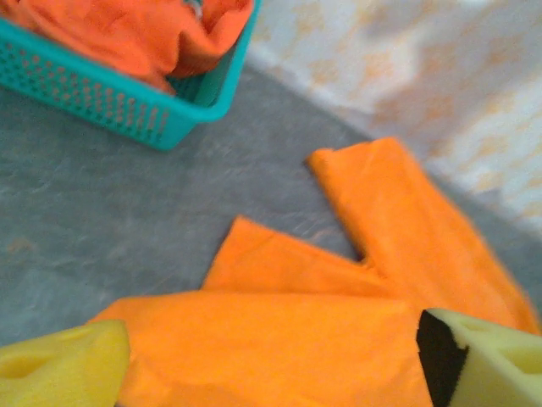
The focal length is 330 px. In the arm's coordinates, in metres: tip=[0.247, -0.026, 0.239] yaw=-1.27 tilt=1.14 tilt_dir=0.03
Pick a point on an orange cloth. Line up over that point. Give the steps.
Orange cloth: at (339, 297)
Going straight down, the gripper lands at: (136, 395)
Error right in the image ≈ 0.191 m
Error up in the image ≈ 0.102 m
Image right, in the arm's axes = (cos(yaw), sin(yaw)) = (cos(-1.27), sin(-1.27)) = (0.296, -0.955)
Image up, in the arm's axes = (-sin(yaw), cos(yaw)) = (0.955, 0.296)
Move = error right × image right + error up × image up = 0.191 × (0.296, -0.955) + 0.102 × (0.955, 0.296) = (0.154, -0.152) m
Target = tip + move = (0.247, -0.026) + (0.154, -0.152) = (0.401, -0.178) m
Distance to move = √(0.154² + (-0.152)²) = 0.216 m
Lined up already (within 0.02 m)? 0.216 ≥ 0.02, so no
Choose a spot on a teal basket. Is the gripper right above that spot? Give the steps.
Teal basket: at (126, 101)
Going straight down, the gripper lands at: (136, 395)
Error right in the image ≈ -0.070 m
Error up in the image ≈ 0.231 m
Image right, in the arm's axes = (cos(yaw), sin(yaw)) = (cos(-1.27), sin(-1.27)) = (0.296, -0.955)
Image up, in the arm's axes = (-sin(yaw), cos(yaw)) = (0.955, 0.296)
Move = error right × image right + error up × image up = -0.070 × (0.296, -0.955) + 0.231 × (0.955, 0.296) = (0.200, 0.135) m
Target = tip + move = (0.247, -0.026) + (0.200, 0.135) = (0.447, 0.109) m
Distance to move = √(0.200² + 0.135²) = 0.241 m
Lined up (within 0.02 m)? 0.241 ≥ 0.02, so no
